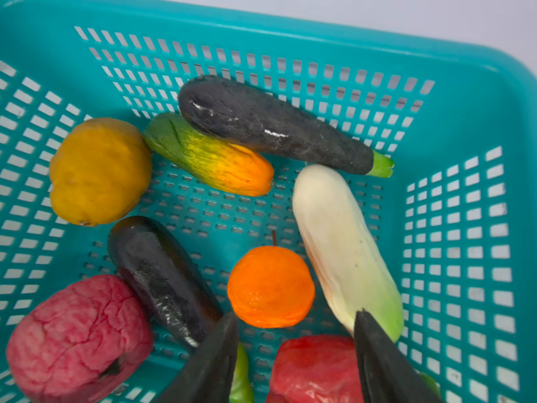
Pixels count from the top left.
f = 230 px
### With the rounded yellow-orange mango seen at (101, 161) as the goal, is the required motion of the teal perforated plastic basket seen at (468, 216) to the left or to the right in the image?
left

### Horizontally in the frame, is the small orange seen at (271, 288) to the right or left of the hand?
left

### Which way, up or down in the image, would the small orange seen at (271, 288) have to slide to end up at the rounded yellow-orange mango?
up

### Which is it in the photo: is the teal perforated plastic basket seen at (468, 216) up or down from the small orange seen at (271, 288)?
up

